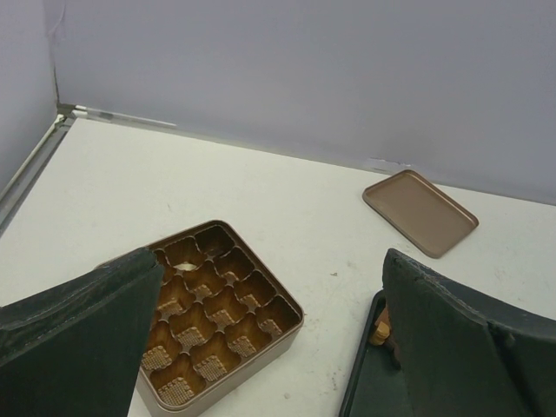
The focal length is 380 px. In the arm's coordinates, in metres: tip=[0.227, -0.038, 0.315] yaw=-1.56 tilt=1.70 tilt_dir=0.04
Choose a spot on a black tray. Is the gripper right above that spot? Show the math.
Black tray: pixel (375, 395)
Where the gripper would land: below the image
Gap right in the image ~ 0.204 m
Gap up in the image ~ 0.080 m
Image right, in the arm's axes = (cos(yaw), sin(yaw)) = (cos(-1.56), sin(-1.56)) = (0.011, -1.000)
Image up, in the arm's axes = (-sin(yaw), cos(yaw)) = (1.000, 0.011)
Move = gap right * image right + gap up * image up = 0.204 * (0.011, -1.000) + 0.080 * (1.000, 0.011) = (0.082, -0.203) m
Target = tip + move = (0.227, -0.038) + (0.082, -0.203) = (0.309, -0.241) m
Distance to move = sqrt(0.082**2 + (-0.203)**2) = 0.219 m
Lined up (within 0.02 m)? 0.219 >= 0.02, so no
